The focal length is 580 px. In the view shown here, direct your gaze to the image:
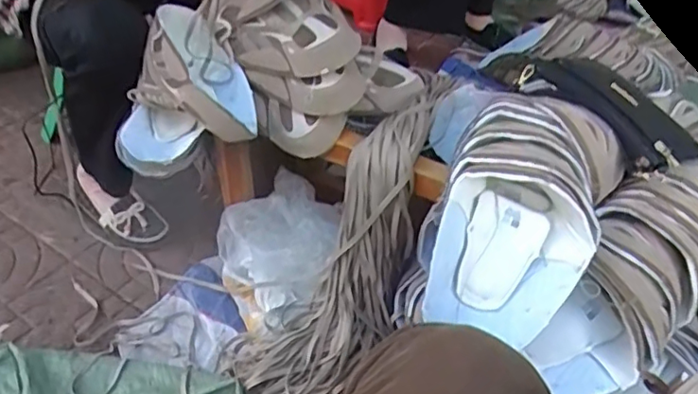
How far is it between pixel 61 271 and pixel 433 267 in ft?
2.229

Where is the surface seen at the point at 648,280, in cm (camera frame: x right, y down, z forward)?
(36.6, 10.2, 71.5)

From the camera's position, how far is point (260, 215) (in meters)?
0.969

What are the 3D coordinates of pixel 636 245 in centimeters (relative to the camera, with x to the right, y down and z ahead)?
(35.2, 6.0, 71.4)

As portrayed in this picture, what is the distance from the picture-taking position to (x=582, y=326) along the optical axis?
0.756 metres

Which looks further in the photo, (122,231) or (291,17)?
(122,231)

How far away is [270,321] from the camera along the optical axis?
0.892m

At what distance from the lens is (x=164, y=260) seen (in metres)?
1.078

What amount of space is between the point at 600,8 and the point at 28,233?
1.709 m

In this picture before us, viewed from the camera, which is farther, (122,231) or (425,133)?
(122,231)

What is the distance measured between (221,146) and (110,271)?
29.4cm

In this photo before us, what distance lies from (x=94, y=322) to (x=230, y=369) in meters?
0.253

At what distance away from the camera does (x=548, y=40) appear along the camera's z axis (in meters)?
1.426

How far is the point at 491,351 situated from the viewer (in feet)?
1.254

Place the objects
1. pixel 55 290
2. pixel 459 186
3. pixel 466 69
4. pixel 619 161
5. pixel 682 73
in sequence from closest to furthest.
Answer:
pixel 459 186
pixel 619 161
pixel 55 290
pixel 682 73
pixel 466 69

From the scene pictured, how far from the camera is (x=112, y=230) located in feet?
3.489

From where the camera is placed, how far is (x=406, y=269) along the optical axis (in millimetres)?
853

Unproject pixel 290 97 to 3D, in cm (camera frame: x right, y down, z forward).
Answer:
(-8.2, -14.1, 82.8)

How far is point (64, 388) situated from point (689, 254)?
856mm

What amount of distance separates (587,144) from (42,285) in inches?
34.95

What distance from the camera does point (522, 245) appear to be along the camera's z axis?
71.1 centimetres

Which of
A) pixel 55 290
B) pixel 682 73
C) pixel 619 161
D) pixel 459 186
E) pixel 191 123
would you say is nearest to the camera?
pixel 459 186

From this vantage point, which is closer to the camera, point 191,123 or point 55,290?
point 191,123
